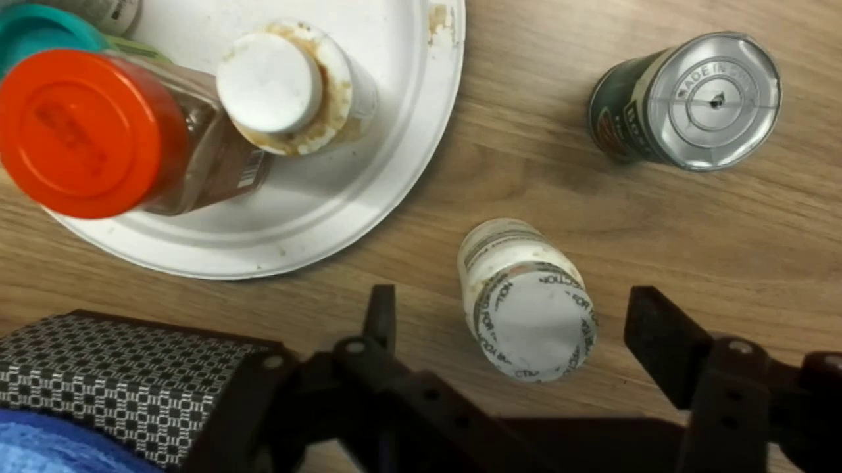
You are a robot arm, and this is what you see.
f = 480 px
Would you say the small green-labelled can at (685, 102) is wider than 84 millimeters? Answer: no
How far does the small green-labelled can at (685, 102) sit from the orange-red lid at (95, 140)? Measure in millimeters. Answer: It's about 177 millimeters.
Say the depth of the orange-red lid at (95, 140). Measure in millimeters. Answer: Approximately 124 millimeters.
